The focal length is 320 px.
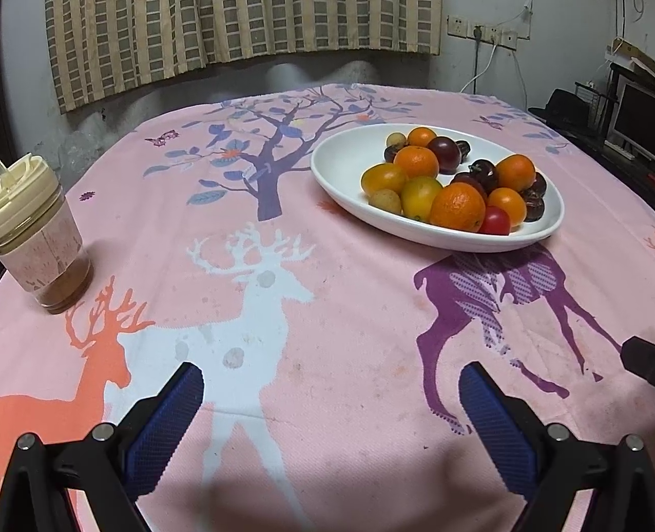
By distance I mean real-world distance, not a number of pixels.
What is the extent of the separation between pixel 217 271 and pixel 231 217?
0.072 meters

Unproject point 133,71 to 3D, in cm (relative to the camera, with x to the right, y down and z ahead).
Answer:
(-68.4, -69.7, 80.0)

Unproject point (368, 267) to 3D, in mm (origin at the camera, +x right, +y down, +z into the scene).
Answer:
(29, 1, 224)

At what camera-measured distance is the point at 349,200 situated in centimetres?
22.5

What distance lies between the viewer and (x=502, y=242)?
191 mm

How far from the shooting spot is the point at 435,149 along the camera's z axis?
0.313 m

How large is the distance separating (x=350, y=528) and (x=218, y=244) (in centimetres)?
22.3

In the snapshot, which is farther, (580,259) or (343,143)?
(343,143)

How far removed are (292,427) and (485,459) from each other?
0.323ft

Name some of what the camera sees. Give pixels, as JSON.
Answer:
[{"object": "checked curtain", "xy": [243, 8]}, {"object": "lidded cup", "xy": [34, 238]}]

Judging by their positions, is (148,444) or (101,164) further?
(101,164)

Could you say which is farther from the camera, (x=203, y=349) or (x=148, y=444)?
(x=203, y=349)

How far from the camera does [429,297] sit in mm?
204

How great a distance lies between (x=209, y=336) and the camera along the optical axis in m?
0.183

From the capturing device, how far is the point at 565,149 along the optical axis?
41.1cm

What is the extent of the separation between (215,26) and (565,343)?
1.074m

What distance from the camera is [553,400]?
0.448 ft

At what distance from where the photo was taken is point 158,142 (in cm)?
46.4
